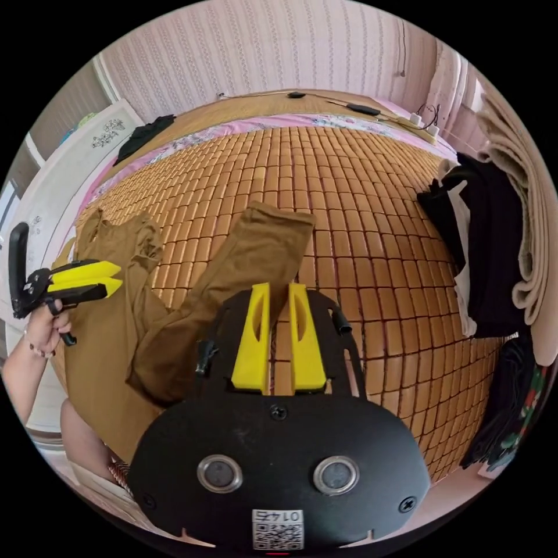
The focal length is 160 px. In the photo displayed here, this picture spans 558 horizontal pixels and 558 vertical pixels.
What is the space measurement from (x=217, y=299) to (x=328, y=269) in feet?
0.44

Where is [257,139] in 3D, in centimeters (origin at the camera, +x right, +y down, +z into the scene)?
(-6.1, -37.7, 32.5)

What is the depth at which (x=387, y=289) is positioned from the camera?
17.0cm

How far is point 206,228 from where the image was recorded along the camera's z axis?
0.744ft

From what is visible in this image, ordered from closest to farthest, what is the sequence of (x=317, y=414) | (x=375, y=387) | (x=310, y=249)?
(x=317, y=414), (x=375, y=387), (x=310, y=249)

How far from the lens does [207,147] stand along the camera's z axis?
33.9 centimetres

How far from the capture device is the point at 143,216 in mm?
259

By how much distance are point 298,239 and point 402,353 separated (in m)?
0.19

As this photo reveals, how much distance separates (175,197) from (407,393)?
19.52 inches

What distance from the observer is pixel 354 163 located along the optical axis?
0.847ft

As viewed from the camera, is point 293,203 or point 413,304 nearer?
point 413,304

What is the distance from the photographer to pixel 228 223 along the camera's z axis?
0.23 meters

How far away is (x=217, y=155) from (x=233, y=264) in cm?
32.4

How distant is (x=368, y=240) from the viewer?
19.5 centimetres

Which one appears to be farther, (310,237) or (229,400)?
(310,237)

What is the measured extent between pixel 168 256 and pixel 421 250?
38.5 cm

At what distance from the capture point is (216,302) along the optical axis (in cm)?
17.9

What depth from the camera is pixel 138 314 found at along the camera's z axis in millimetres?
180

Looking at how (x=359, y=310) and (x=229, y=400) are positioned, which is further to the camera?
(x=359, y=310)

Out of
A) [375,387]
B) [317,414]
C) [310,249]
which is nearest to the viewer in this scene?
[317,414]

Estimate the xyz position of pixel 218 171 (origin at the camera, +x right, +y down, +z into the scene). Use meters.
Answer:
(-0.129, -0.231, 0.278)

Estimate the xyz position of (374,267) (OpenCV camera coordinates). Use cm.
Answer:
(11.7, -1.9, 18.2)

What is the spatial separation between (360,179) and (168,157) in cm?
59.0
